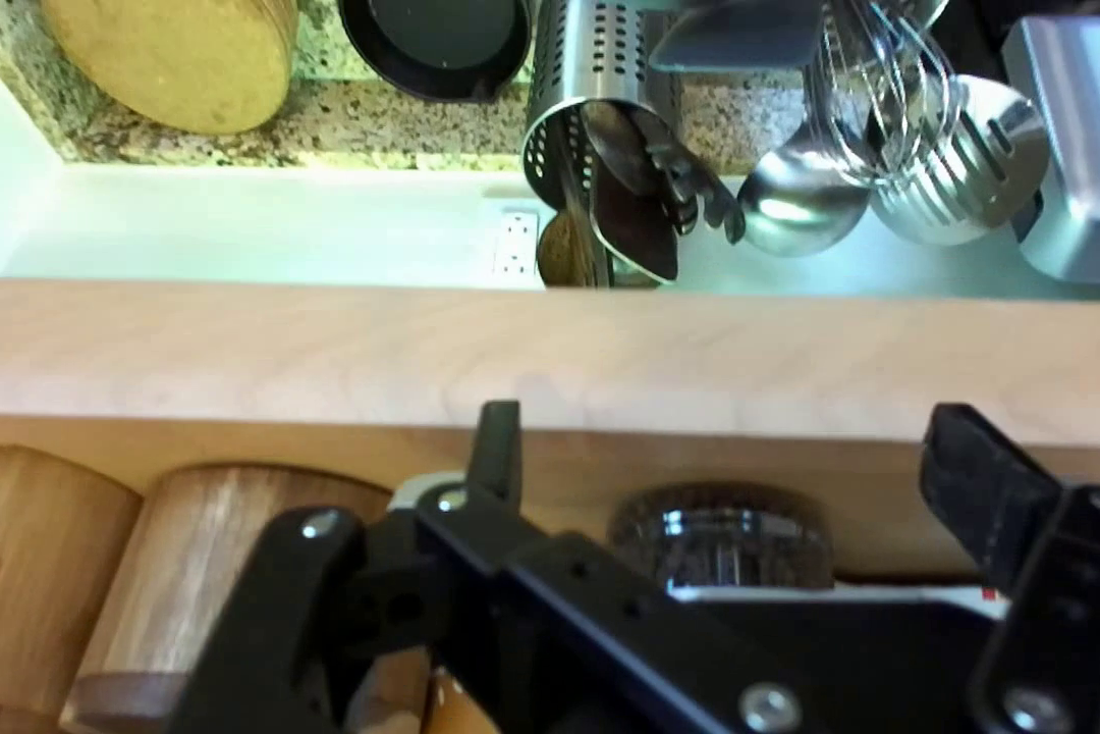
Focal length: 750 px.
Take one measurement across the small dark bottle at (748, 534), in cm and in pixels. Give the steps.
Actual size ≈ 6.6 cm
Edge pixels: (606, 531), (830, 536)
Size in the image = √((830 - 606)² + (536 - 531)²) = 224 px
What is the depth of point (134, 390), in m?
0.18
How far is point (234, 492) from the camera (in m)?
0.20
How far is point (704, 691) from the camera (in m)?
0.07
